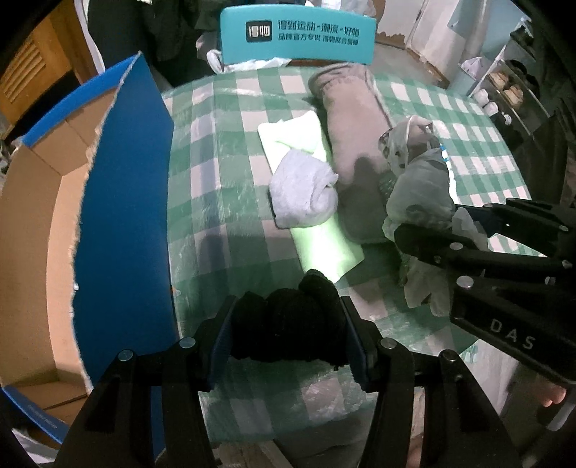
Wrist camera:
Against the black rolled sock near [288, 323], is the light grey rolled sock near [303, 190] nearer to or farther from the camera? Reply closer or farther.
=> farther
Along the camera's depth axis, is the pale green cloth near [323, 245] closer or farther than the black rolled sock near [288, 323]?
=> farther
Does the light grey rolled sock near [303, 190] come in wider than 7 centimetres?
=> no
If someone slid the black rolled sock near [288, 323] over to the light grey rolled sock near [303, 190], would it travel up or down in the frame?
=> up
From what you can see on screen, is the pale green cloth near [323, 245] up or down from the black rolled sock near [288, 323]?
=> up
